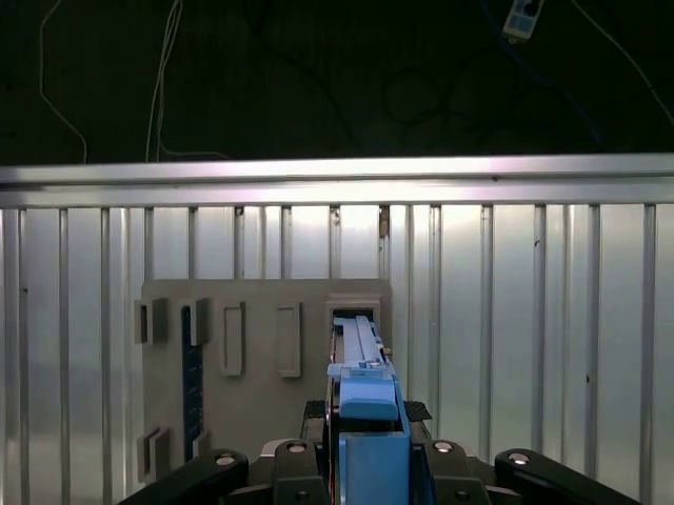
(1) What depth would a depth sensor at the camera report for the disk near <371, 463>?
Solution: 12.5 cm
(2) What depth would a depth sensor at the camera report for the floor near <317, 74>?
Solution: 117.3 cm
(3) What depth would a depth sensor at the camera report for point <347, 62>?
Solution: 116.3 cm
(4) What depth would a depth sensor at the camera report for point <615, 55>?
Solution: 108.6 cm
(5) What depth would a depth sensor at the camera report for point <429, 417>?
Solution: 14.4 cm
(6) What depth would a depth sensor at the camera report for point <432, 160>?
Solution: 32.7 cm
